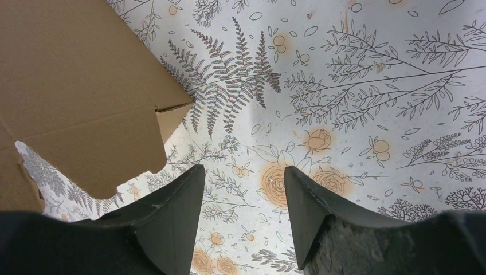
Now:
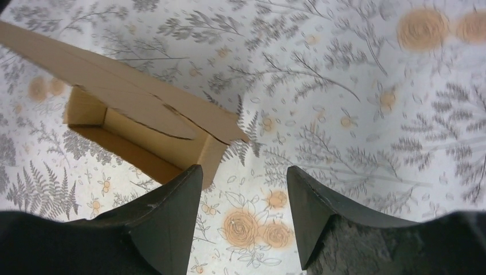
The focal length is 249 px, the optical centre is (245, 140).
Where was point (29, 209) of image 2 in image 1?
[87, 204]
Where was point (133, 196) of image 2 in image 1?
[162, 174]
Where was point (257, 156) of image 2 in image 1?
[278, 90]
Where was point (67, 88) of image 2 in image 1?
hidden
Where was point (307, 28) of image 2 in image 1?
out of view
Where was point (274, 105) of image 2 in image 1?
[281, 13]
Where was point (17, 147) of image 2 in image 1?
hidden
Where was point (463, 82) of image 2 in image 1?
out of view
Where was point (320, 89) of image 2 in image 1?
out of view
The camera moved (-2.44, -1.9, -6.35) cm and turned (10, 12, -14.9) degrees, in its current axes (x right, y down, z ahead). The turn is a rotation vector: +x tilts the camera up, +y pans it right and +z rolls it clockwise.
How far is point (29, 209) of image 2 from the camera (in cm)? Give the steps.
In image 1: (87, 204)
Lens distortion: small
Corrected for the turn = (87, 204) rotated by (-10, -12, 14.9) degrees = (-32, 207)
Disparity in x = -32 - 29 = -61 px
Pixels from centre = -32 - 245 = -277 px
Depth = (focal length · move right - pixels from centre · move ahead) / disparity = (249 · (-2.44) - (-277) · (-6.35)) / (-61) = (-607.56 - 1758.95) / (-61) = -2366.51 / (-61) = 38.8 cm
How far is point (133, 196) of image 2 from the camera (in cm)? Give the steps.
In image 1: (162, 174)
Lens distortion: small
Corrected for the turn = (162, 174) rotated by (-10, -12, 14.9) degrees = (82, 192)
Disparity in x = 82 - 133 = -51 px
Pixels from centre = 82 - 245 = -163 px
Depth = (focal length · move right - pixels from centre · move ahead) / disparity = (249 · (-2.44) - (-163) · (-6.35)) / (-51) = (-607.56 - 1035.05) / (-51) = -1642.61 / (-51) = 32.2 cm
